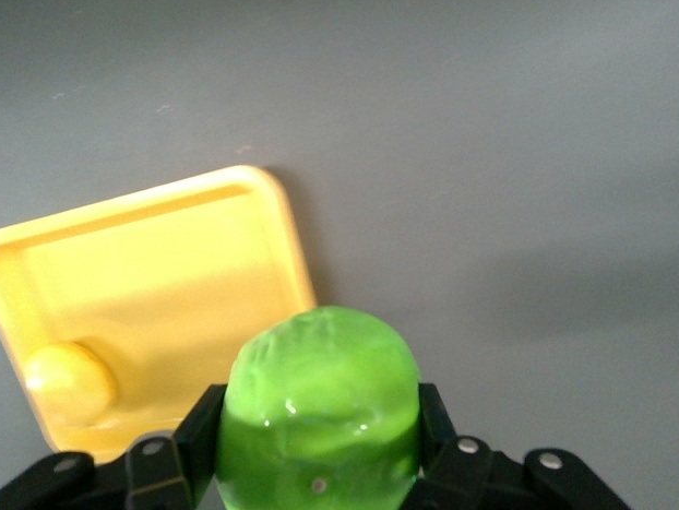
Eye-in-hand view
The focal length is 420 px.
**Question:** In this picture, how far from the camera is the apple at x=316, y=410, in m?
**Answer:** Relative to the camera, the apple at x=316, y=410 sits at a depth of 0.120 m.

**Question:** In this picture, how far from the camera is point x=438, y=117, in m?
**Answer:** Relative to the camera, point x=438, y=117 sits at a depth of 0.320 m.

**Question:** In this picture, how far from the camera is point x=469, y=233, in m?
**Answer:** Relative to the camera, point x=469, y=233 sits at a depth of 0.338 m.

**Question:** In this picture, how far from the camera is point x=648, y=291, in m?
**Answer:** Relative to the camera, point x=648, y=291 sits at a depth of 0.326 m.

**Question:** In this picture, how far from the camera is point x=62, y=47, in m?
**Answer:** Relative to the camera, point x=62, y=47 sits at a depth of 0.353 m.

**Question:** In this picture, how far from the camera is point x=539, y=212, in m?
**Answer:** Relative to the camera, point x=539, y=212 sits at a depth of 0.325 m.

